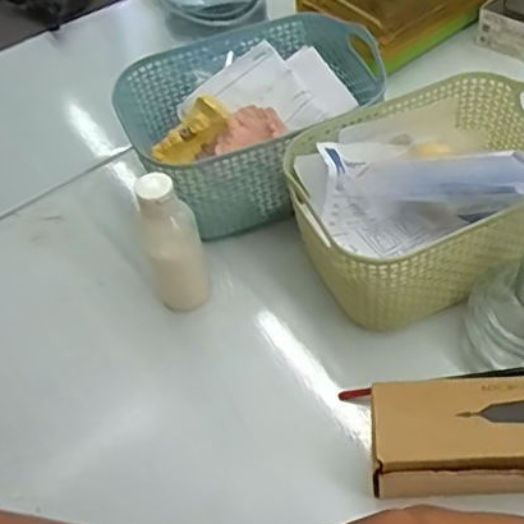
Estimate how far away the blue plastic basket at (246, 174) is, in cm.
50.4
